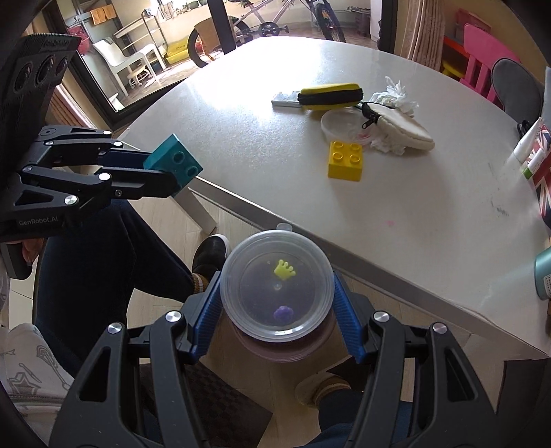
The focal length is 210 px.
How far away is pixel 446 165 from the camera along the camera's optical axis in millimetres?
184

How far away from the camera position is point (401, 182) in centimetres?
18.3

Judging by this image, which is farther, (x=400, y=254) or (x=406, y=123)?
(x=406, y=123)

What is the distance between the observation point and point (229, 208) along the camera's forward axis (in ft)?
0.75

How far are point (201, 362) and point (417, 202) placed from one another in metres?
0.68

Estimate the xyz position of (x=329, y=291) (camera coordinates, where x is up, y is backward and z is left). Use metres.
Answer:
(-0.035, -0.103, -0.028)

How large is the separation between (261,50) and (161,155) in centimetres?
50.5

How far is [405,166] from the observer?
19.1 cm

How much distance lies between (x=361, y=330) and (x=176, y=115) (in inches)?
15.29

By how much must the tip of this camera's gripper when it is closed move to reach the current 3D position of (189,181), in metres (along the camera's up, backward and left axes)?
(0.065, -0.007, 0.061)

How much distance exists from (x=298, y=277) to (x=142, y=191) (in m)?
0.10

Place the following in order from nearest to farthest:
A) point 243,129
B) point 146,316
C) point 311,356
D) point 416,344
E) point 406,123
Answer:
1. point 416,344
2. point 406,123
3. point 243,129
4. point 311,356
5. point 146,316

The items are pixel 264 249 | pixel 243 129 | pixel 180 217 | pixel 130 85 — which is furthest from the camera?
pixel 130 85

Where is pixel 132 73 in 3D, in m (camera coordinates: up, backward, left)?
(1.865, -1.665, 1.784)

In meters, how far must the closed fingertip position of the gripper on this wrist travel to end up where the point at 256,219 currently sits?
0.09

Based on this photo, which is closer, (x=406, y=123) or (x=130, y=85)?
(x=406, y=123)

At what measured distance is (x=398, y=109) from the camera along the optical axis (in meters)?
0.20

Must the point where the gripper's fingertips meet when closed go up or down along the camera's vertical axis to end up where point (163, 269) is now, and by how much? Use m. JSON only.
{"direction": "down", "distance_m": 0.050}

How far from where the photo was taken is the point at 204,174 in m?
0.23

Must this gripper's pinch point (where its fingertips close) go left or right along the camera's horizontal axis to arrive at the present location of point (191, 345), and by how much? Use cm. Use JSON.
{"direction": "left", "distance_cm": 3.2}

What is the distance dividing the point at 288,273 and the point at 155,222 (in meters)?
0.85

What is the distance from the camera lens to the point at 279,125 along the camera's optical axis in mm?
244

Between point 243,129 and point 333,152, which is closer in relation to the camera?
point 333,152

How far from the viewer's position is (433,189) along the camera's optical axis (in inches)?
6.83

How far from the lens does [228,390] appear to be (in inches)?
17.12

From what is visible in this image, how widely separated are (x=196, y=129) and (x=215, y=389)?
57.6 cm

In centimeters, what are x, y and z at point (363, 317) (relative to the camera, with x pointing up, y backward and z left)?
(-3.9, -7.6, -3.6)
